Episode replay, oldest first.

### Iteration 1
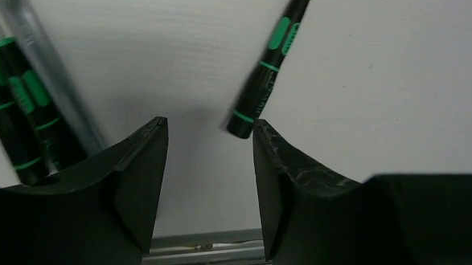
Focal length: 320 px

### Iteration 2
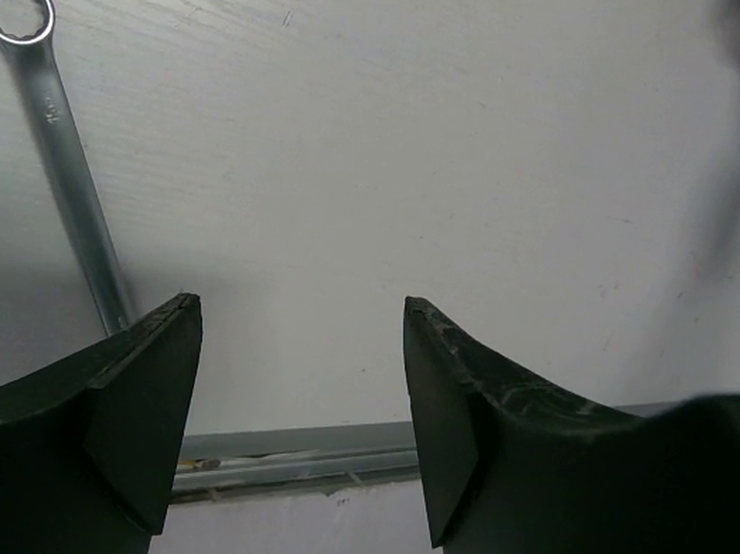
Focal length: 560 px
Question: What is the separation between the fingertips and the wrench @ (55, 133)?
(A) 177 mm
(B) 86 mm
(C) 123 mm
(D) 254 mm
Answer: (C)

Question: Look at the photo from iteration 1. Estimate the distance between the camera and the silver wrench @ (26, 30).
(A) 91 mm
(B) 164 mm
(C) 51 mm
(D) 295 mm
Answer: (B)

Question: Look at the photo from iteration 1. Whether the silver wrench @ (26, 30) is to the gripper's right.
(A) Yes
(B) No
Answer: (B)

